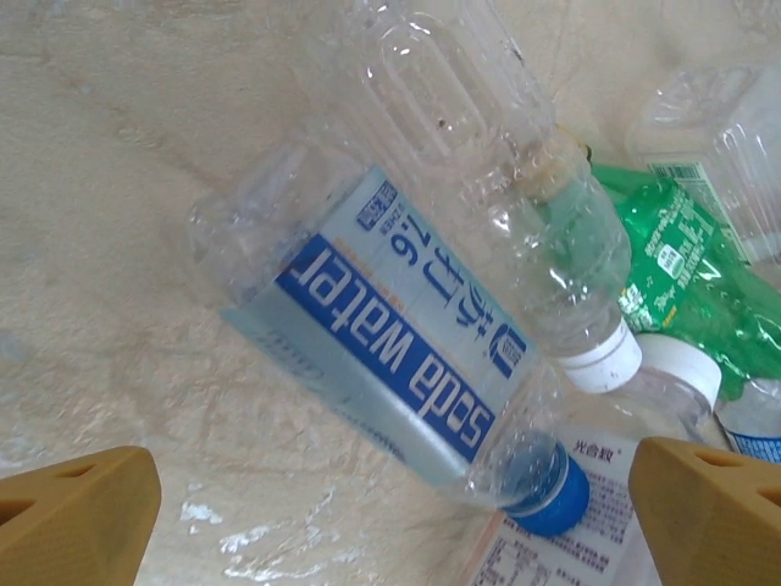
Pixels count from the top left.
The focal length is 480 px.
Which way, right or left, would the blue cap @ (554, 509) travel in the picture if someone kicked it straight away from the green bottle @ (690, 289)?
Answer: left
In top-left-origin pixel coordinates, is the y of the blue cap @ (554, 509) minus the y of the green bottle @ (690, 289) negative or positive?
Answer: positive
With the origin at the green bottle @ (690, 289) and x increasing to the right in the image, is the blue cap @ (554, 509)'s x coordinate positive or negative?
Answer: negative
